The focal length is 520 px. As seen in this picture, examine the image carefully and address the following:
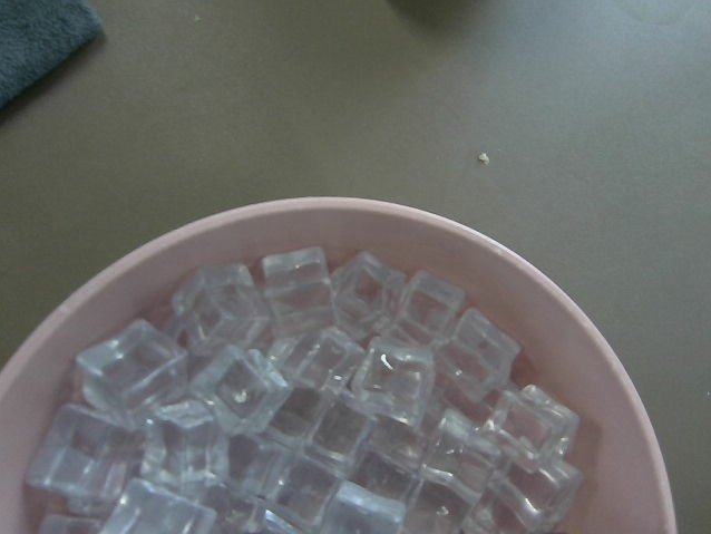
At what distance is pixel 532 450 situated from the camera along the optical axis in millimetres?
182

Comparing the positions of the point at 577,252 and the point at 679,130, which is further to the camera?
the point at 679,130

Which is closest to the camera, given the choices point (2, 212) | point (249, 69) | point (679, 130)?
point (2, 212)

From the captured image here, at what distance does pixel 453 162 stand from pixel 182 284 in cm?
16.0

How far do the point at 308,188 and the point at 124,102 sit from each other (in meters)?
0.093

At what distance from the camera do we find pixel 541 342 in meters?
0.178

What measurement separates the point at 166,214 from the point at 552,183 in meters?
0.198

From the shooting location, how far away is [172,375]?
159mm

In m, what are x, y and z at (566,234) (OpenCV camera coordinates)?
(0.113, -0.017, 0.275)

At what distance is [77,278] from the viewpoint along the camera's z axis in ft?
0.735

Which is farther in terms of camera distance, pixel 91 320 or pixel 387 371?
pixel 387 371

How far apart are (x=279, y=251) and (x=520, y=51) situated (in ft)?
0.653

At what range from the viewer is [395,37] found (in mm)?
270

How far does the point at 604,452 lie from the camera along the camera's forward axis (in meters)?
0.174

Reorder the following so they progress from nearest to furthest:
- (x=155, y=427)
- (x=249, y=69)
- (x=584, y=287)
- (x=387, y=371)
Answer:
(x=155, y=427) < (x=387, y=371) < (x=249, y=69) < (x=584, y=287)

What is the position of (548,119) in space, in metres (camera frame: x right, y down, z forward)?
(0.106, -0.081, 0.282)

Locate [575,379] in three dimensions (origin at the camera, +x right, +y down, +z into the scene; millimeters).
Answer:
(74, 38, 174)

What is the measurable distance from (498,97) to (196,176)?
164 mm

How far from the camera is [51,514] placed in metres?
0.158

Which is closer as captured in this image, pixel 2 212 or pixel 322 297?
pixel 322 297

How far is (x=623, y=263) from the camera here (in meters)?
0.279

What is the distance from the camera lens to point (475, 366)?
186 mm

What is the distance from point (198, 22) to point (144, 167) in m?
0.077
